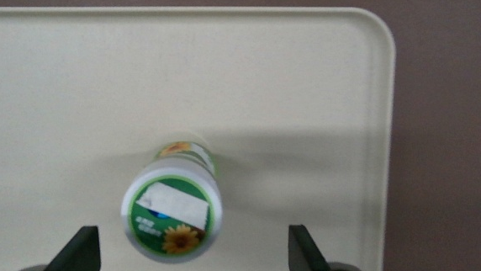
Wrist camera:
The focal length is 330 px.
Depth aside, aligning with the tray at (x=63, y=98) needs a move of one hundred ten millimetres left and fifty-four millimetres up.
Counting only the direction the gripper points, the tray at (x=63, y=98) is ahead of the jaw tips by one hundred four millimetres.
